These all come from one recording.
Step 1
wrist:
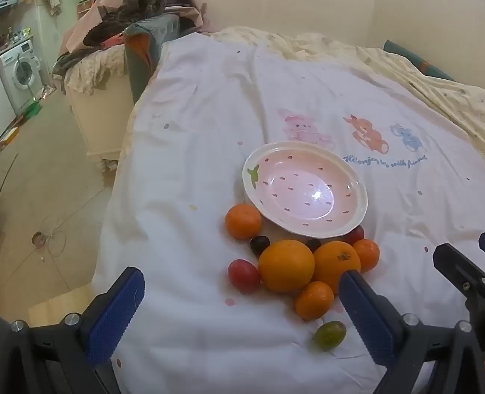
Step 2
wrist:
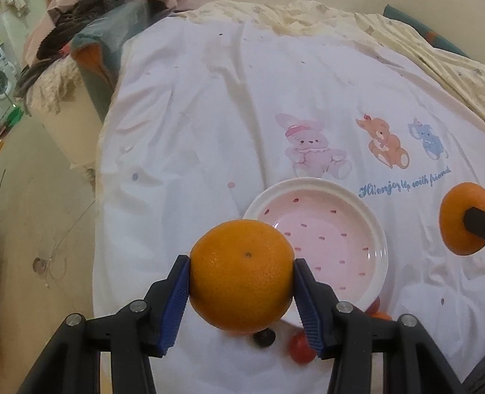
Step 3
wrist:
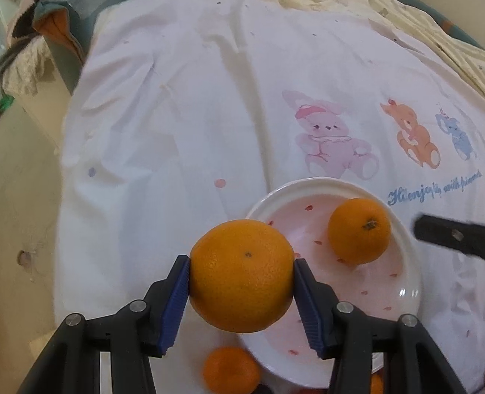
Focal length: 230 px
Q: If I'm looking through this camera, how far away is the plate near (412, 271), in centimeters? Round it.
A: Maybe 18 cm.
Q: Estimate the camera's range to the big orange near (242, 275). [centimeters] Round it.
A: Approximately 10 cm.
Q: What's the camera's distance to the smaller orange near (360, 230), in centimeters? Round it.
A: About 18 cm.
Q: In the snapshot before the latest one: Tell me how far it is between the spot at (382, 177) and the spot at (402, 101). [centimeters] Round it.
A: It's about 33 cm.
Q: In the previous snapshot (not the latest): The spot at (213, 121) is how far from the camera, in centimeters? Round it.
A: About 38 cm.
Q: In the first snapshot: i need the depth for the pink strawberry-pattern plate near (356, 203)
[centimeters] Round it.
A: Its depth is about 33 cm.
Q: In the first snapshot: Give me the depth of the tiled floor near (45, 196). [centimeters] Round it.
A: The camera is 88 cm from the tiled floor near (45, 196).
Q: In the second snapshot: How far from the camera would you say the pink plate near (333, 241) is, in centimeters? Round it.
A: The camera is 29 cm from the pink plate near (333, 241).
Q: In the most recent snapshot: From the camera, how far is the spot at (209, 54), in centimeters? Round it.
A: Roughly 33 cm from the viewpoint.
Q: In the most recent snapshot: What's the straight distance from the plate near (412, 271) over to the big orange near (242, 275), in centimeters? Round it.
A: Close to 20 cm.
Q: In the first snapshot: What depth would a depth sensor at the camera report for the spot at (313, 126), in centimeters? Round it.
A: The depth is 48 cm.
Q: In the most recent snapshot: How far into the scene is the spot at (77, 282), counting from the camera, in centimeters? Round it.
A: Roughly 16 cm.
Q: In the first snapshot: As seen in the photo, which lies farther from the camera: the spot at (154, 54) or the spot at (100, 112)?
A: The spot at (100, 112) is further away.
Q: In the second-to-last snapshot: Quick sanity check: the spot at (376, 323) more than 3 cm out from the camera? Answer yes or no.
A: Yes
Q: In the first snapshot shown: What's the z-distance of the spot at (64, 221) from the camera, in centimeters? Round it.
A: 81 cm.
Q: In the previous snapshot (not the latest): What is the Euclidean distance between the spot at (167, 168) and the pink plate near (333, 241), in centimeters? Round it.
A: Just about 25 cm.
